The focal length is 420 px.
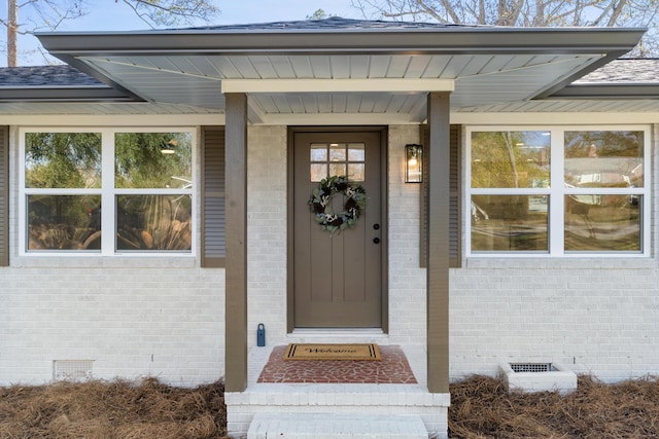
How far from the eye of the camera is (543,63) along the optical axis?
2641mm

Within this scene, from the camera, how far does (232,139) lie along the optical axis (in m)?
2.95

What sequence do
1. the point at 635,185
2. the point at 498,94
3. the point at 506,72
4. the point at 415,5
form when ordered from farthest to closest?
the point at 415,5 → the point at 635,185 → the point at 498,94 → the point at 506,72

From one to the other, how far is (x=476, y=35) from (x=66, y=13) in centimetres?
1113

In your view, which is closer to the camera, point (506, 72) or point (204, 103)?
point (506, 72)

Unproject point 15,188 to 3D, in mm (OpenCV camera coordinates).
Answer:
(-3082, -304, 4109)

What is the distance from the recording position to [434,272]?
2947mm

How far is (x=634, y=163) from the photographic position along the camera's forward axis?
13.4 feet

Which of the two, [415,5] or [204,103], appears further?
[415,5]

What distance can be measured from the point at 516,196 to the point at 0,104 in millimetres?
4746

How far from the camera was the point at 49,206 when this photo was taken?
417 centimetres

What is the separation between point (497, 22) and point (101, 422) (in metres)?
10.6

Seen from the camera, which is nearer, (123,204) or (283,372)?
(283,372)

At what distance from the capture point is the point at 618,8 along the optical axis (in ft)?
29.3

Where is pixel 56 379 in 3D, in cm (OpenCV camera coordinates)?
(-267, 157, 409)

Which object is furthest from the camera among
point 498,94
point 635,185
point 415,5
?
point 415,5

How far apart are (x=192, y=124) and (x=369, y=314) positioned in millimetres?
2553

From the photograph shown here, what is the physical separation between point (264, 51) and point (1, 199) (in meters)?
3.32

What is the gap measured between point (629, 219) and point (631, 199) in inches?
7.6

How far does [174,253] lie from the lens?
4.16 meters

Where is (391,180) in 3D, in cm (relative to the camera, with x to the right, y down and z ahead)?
(61, -38, 409)

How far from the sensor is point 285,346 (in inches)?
157

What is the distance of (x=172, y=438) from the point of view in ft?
9.86
